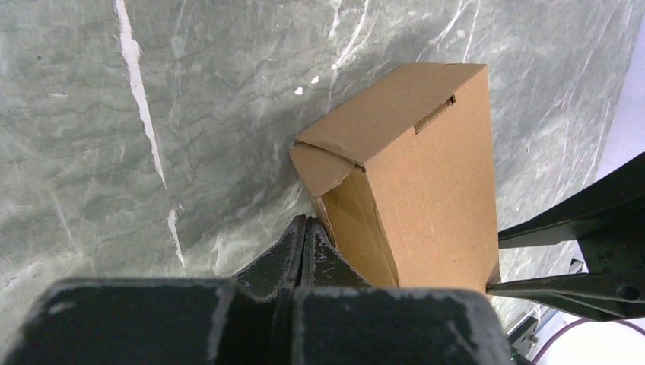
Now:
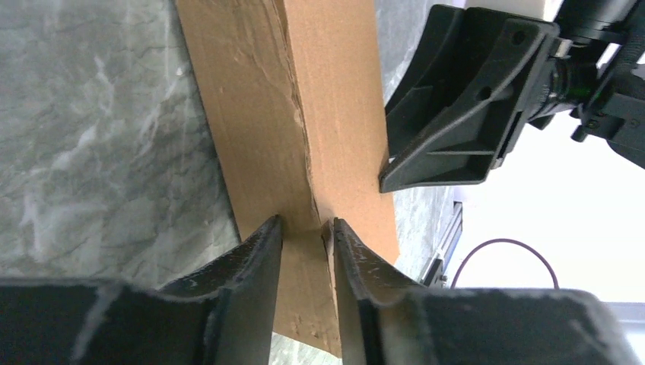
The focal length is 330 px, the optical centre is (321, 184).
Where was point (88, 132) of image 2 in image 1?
[259, 194]
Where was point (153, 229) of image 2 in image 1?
hidden
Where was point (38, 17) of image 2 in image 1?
[249, 122]
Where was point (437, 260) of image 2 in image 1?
[532, 318]
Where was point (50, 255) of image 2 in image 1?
[222, 271]
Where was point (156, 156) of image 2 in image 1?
[296, 210]
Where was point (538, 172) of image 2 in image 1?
out of view
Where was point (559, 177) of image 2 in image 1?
out of view
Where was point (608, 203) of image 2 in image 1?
out of view
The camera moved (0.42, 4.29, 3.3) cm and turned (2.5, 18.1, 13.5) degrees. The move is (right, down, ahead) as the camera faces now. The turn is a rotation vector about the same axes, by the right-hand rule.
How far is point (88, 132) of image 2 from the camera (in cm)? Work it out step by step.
Match in image 1: (259, 194)
Lens distortion: small
With the camera's turn undone = (259, 194) rotated by (-2.5, -18.1, -13.5) degrees = (147, 240)
Disparity in y = 240 - 132 = 108 px
Pixels from centre = 240 - 184 = 56 px
Depth = (focal length × move down - pixels from centre × move ahead) / disparity = (330 × 4.29 - 56 × 3.3) / 108 = (1415.7 - 184.8) / 108 = 1230.9 / 108 = 11.4 cm
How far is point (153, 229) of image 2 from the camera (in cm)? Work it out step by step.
Match in image 1: hidden, so can't triangulate
Estimated depth ≈ 13.6 cm
